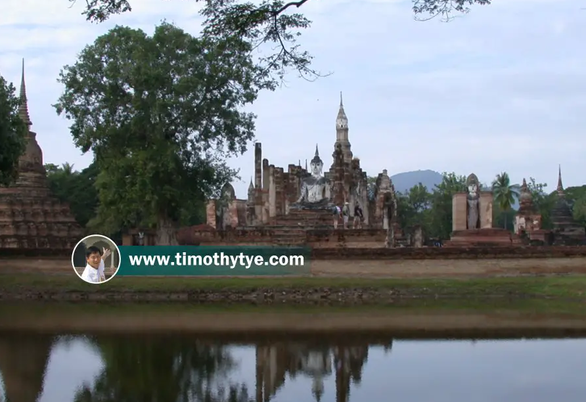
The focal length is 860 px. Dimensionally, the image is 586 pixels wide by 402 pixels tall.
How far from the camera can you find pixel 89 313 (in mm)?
20457

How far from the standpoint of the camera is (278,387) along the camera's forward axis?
1192cm

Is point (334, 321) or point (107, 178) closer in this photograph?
point (334, 321)

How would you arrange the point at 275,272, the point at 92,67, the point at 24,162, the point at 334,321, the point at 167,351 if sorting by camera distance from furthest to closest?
the point at 24,162 > the point at 92,67 > the point at 275,272 > the point at 334,321 > the point at 167,351

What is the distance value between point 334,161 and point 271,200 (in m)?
5.02

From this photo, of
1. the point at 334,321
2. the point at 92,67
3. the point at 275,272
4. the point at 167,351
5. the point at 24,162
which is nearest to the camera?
the point at 167,351

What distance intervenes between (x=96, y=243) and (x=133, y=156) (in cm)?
460

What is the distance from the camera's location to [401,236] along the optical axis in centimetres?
4118

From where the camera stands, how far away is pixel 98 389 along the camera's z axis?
38.4 feet

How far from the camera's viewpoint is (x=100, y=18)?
9899 mm

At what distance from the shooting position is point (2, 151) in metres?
24.5

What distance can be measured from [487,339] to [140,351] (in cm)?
623

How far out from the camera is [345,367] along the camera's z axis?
13.2 metres

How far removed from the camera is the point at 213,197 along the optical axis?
3928cm

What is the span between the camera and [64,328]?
1754 cm

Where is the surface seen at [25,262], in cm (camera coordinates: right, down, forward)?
(-818, 188, 2667)

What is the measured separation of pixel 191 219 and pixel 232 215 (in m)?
21.2

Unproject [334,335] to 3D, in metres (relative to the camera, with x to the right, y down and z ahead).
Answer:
(0.77, 2.52, 16.20)

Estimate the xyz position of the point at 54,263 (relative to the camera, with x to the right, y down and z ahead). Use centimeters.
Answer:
(-726, 191, 2660)

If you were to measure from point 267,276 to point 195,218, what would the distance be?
122 feet

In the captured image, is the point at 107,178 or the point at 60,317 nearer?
the point at 60,317

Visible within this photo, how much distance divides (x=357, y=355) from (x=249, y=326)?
4.02 metres

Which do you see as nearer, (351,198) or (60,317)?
(60,317)
